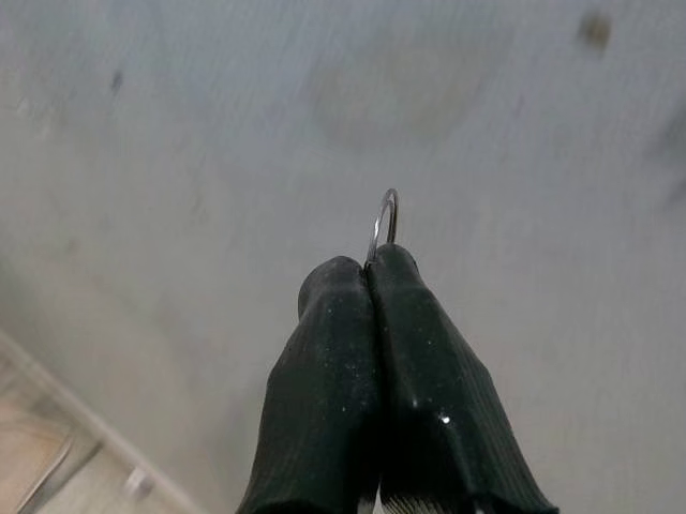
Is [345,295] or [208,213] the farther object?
[208,213]

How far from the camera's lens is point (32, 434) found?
103.9 centimetres

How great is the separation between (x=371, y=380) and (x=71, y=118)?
339 millimetres

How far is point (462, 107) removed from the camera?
15.9cm

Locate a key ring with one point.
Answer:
(386, 223)

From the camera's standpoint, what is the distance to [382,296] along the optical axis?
7.6 cm

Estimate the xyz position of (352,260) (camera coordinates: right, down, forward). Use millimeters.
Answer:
(3, 2, 99)

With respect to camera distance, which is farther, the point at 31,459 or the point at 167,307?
the point at 31,459

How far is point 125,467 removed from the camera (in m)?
0.944

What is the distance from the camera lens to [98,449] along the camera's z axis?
98.9cm

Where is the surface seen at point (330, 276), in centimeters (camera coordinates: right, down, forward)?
(-0.2, 0.5, 8.3)

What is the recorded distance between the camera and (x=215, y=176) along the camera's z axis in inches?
9.99

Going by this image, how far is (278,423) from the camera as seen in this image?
5.7 centimetres

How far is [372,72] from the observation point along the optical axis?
0.169m

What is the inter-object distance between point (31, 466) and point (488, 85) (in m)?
1.221

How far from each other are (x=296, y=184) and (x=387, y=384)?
169mm

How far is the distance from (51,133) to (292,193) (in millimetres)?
241

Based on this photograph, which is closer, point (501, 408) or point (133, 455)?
point (501, 408)
